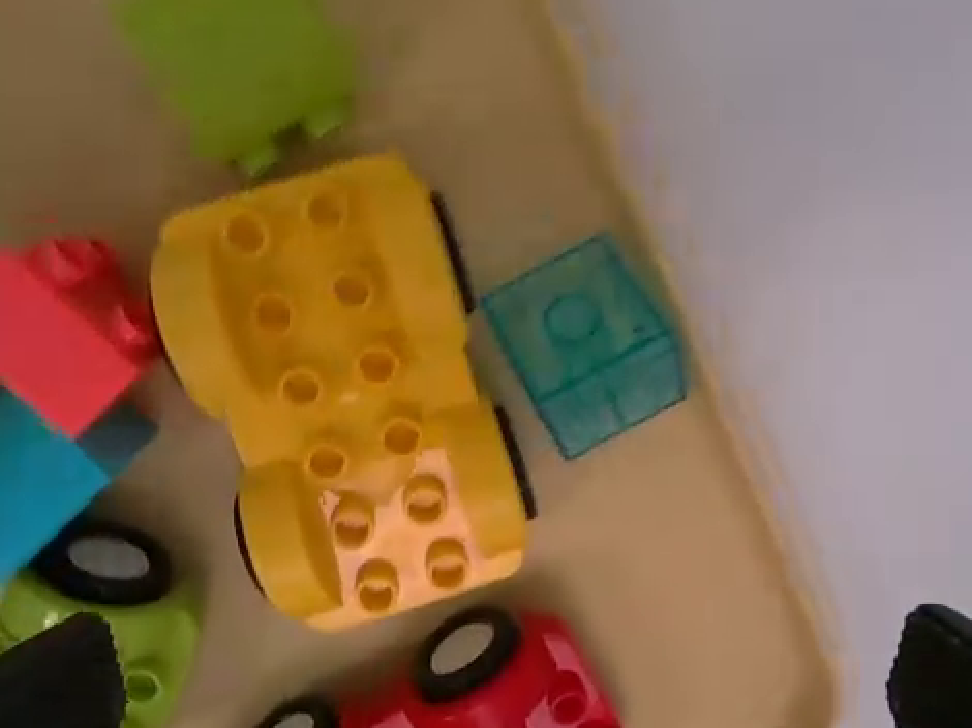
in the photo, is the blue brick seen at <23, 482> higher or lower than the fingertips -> In the photo, the blue brick seen at <23, 482> appears higher than the fingertips.
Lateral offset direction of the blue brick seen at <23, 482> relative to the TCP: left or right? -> The blue brick seen at <23, 482>? left.
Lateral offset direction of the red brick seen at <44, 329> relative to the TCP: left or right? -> The red brick seen at <44, 329>? left.
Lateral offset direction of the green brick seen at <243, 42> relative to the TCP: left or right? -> The green brick seen at <243, 42>? left.
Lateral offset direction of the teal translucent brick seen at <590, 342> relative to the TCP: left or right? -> The teal translucent brick seen at <590, 342>? right.
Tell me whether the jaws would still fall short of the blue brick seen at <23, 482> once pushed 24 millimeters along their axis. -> yes
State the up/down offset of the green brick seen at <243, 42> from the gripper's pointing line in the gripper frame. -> That's 60 millimeters up, gripper frame.
